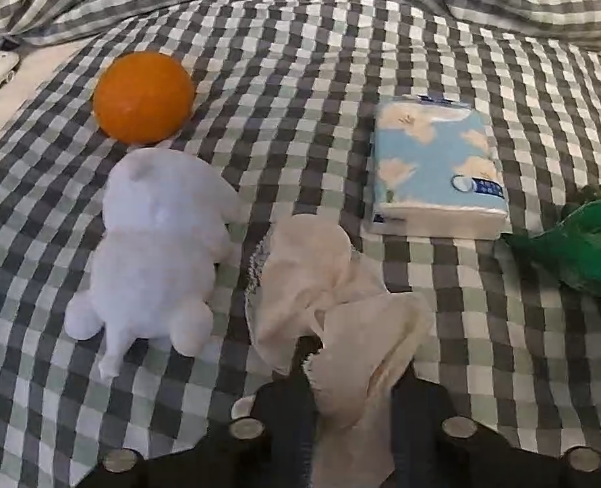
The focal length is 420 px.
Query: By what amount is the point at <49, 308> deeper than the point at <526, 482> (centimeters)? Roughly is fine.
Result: 9 centimetres
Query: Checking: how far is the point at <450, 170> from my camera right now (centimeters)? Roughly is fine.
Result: 16 centimetres
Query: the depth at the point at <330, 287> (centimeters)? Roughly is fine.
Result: 12 centimetres
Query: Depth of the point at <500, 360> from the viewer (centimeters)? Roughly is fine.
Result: 13 centimetres
